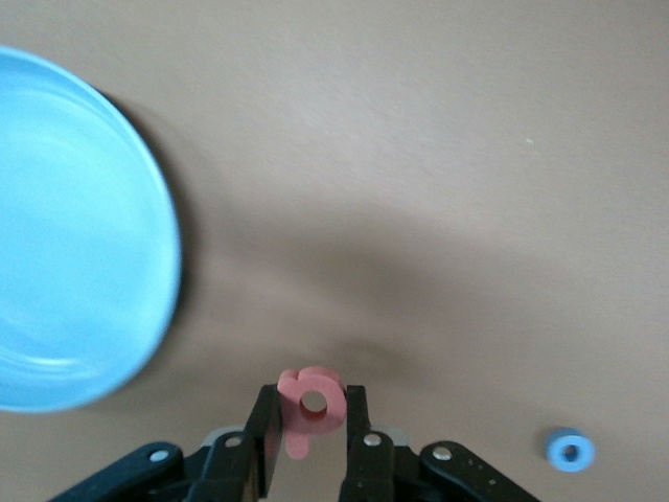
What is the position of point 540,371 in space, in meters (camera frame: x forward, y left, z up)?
(0.237, -0.120, -0.069)

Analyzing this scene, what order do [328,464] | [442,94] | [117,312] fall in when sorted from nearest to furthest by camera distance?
1. [442,94]
2. [117,312]
3. [328,464]

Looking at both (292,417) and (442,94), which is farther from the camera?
(442,94)

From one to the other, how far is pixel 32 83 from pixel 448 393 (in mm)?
289

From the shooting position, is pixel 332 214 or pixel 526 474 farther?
pixel 526 474

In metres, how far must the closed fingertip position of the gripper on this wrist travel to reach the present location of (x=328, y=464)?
0.117

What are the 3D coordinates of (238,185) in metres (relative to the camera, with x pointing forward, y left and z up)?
(0.229, 0.056, 0.040)

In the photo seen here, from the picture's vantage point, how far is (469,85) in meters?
0.212

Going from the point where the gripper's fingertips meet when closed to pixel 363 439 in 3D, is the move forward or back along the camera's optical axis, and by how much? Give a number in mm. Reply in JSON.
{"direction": "back", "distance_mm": 47}

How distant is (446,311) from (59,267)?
0.752 ft

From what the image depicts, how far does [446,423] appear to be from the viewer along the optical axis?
0.247 metres

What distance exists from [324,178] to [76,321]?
17.1cm

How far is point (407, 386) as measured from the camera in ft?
0.801

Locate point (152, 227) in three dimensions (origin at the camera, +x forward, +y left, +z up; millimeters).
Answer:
(223, 102, 15)

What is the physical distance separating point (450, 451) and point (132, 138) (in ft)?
0.650

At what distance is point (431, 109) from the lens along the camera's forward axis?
0.707 ft

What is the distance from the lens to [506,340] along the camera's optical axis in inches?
9.27

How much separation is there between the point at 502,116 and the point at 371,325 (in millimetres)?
136

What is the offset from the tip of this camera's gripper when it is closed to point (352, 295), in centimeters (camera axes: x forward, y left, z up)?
(7.2, -1.9, 3.9)

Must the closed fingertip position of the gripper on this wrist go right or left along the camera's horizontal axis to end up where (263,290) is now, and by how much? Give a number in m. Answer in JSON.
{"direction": "left", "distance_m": 0.033}

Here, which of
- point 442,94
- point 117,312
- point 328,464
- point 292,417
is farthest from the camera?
point 328,464

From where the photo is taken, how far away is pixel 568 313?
0.230 metres

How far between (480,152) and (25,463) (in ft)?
1.151

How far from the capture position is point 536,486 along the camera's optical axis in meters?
0.251

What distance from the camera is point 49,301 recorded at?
0.790 ft

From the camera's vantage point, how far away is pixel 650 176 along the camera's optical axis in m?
0.214

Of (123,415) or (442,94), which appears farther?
(123,415)
